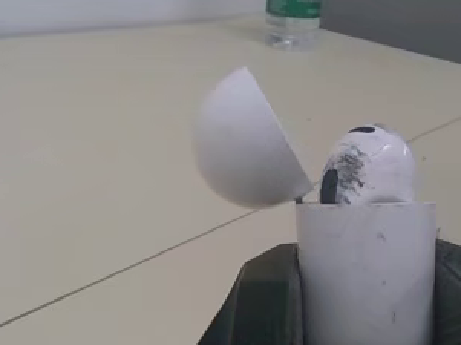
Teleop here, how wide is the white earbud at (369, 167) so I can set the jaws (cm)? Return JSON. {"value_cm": 1.2}
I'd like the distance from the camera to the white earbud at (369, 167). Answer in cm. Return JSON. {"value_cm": 8.2}
